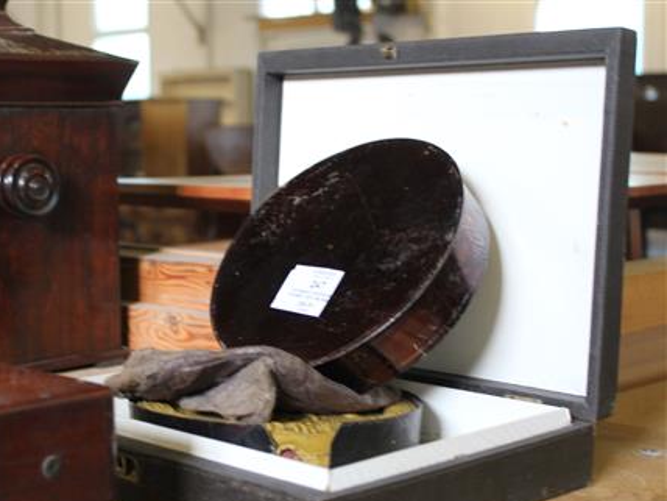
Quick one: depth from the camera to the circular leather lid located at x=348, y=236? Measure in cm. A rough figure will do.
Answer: Looks like 146 cm.
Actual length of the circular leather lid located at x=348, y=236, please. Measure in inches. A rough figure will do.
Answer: Roughly 9 in at its longest.
